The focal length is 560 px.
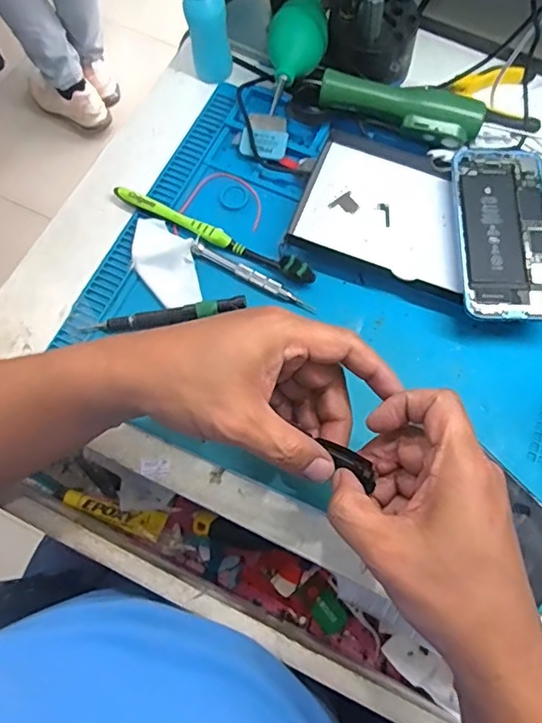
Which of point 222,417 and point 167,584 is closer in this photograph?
point 222,417

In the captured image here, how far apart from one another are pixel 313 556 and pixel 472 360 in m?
0.189

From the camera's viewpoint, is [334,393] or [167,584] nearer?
[334,393]

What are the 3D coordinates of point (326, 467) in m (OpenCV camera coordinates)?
(0.033, 0.062, 0.327)

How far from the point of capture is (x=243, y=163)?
489 millimetres

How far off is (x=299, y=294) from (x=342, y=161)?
126mm

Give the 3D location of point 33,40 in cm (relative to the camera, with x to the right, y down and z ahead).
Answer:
(-53.4, -72.7, 130.3)

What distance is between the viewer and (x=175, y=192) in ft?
1.592

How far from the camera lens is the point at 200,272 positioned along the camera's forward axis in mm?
456

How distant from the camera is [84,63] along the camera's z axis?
137.0 centimetres

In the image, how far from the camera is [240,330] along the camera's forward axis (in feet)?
1.004

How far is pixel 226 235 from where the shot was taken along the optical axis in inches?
18.10

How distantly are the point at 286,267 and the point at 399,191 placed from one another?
0.119 meters

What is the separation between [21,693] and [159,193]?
0.369 m

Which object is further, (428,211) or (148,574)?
(428,211)

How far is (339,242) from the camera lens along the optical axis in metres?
0.448

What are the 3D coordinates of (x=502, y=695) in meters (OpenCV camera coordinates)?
(0.107, 0.154, 0.250)

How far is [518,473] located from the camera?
1.290 feet

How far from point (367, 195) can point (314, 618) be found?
35.5 centimetres

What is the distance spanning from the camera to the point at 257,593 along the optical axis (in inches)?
18.55

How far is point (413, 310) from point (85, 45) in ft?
4.067

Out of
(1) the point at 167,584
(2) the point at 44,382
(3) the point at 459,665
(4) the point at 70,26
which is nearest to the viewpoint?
(3) the point at 459,665

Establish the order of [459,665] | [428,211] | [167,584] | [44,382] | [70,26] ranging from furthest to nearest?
[70,26] > [428,211] > [167,584] > [44,382] > [459,665]
